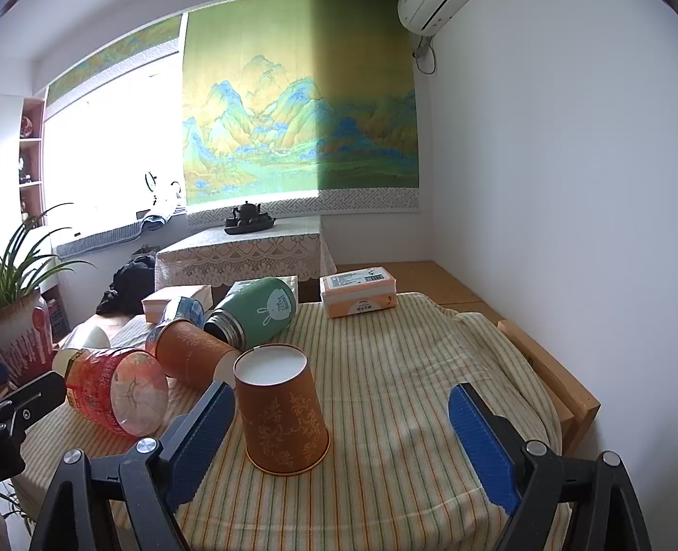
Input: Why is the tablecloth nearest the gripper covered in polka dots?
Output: It's striped, not polka-dotted.
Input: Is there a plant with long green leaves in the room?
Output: Yes, there is a leafy plant in a pot on the left.
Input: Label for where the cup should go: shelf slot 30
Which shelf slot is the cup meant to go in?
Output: Shelf slot 30
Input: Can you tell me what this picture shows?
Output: A gripper reaches toward a table with a striped cloth that holds cups, a bottle, a jar and boxes, in a bright room with a landscape-painted blind.
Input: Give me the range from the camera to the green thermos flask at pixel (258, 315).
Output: 347 mm
